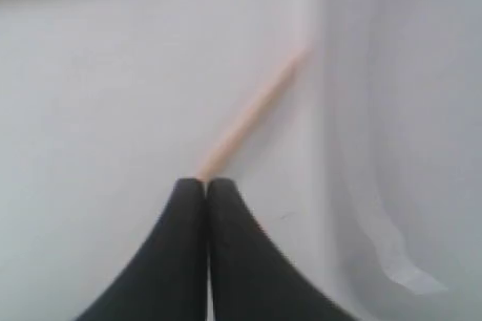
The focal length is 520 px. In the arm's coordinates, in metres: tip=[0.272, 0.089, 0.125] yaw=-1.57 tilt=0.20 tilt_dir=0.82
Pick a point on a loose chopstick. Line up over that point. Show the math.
Loose chopstick: at (254, 114)
Where the gripper would land: (230, 120)
Error right in the picture ≈ 0.011 m
Error up in the picture ≈ 0.003 m
Picture right, in the arm's axes = (cos(yaw), sin(yaw)) = (cos(-1.57), sin(-1.57)) = (0.001, -1.000)
Picture up, in the arm's axes = (-sin(yaw), cos(yaw)) = (1.000, 0.001)
Move = error right · picture right + error up · picture up = 0.011 · (0.001, -1.000) + 0.003 · (1.000, 0.001) = (0.003, -0.011) m
Target = tip + move = (0.272, 0.089) + (0.003, -0.011) = (0.275, 0.078) m
Length of the move = √(0.003² + (-0.011)²) = 0.011 m
Lined up to begin with (within 0.02 m)? 0.011 < 0.02, so yes
